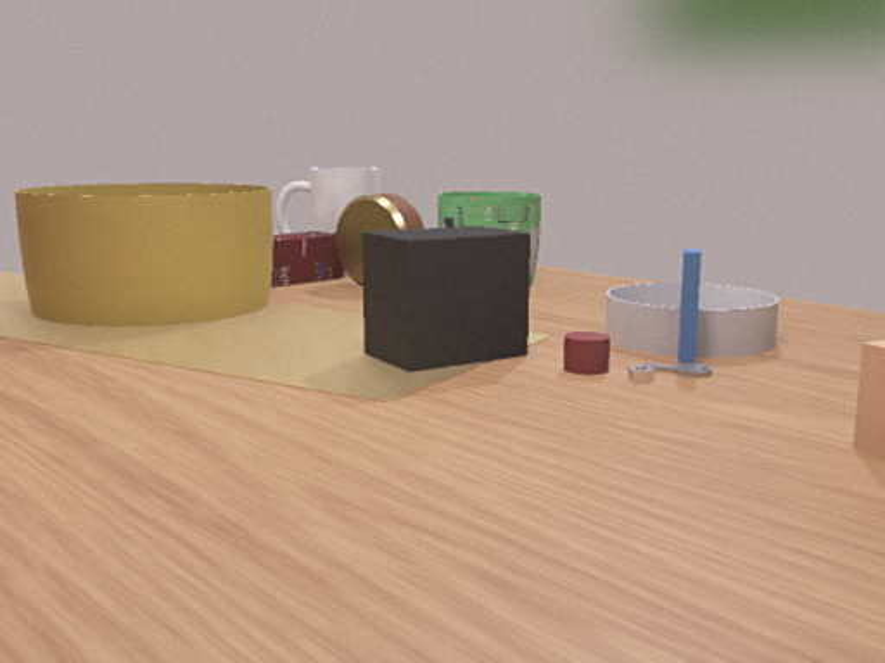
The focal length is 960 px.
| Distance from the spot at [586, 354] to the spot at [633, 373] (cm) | 3 |
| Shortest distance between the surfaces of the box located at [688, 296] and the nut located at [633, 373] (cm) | 4 |
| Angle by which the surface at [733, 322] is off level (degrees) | 90 |
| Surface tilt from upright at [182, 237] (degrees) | 1 |
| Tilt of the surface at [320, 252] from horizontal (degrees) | 90 |
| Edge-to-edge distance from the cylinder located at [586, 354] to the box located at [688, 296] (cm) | 5 |
